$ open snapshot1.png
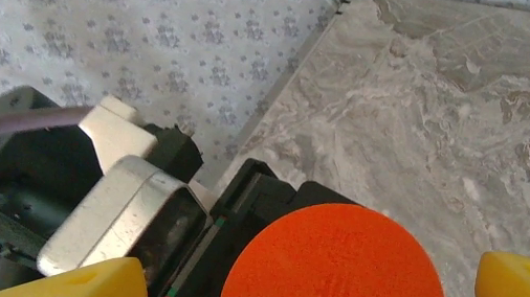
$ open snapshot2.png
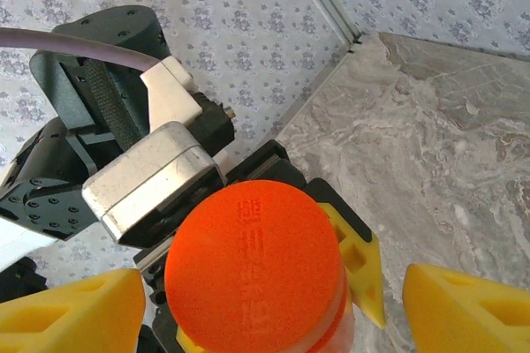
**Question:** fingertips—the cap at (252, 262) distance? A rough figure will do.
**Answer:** 0.01 m.

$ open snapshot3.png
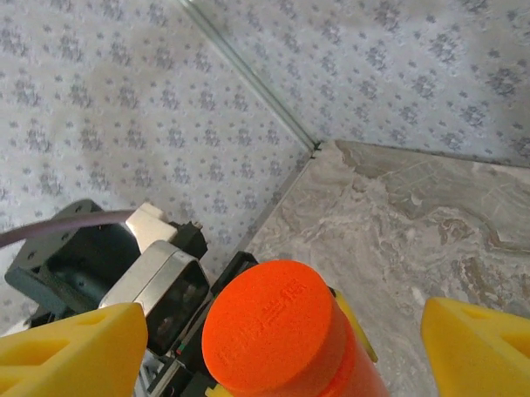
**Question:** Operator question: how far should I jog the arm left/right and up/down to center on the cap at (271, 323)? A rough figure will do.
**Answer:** 0.00 m left / 0.02 m down.

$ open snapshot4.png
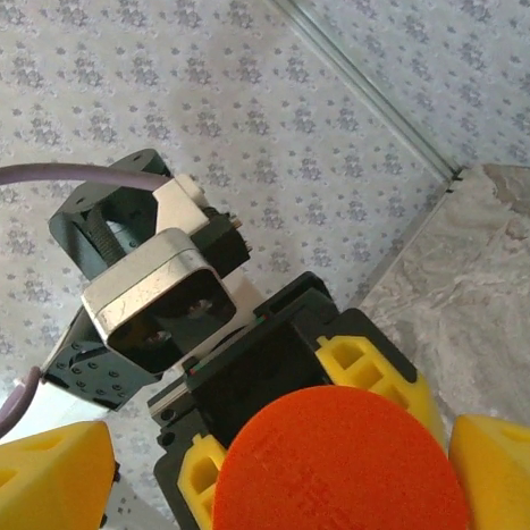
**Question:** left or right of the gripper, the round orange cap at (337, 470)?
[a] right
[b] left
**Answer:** [a]

